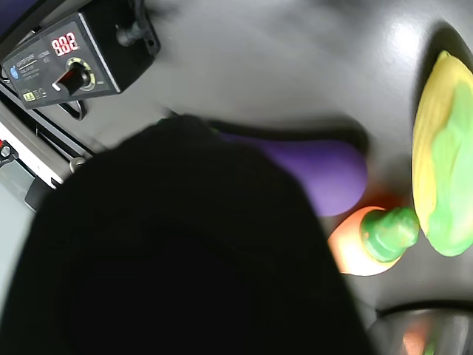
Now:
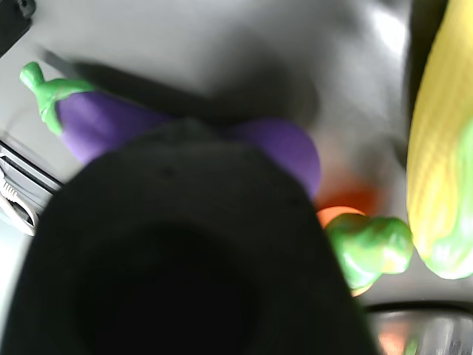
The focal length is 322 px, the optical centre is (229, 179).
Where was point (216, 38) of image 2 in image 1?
[303, 63]
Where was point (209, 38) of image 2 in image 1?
[298, 62]
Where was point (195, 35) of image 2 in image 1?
[289, 59]
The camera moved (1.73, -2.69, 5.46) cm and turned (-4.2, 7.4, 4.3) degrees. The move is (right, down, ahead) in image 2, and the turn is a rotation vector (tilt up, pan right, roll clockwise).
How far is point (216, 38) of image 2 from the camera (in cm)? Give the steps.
Match in image 1: (303, 63)
Lens distortion: too large to triangulate
Estimated depth ≈ 9.6 cm
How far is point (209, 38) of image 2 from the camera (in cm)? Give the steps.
Match in image 1: (298, 62)
Lens distortion: too large to triangulate
Estimated depth ≈ 9.6 cm
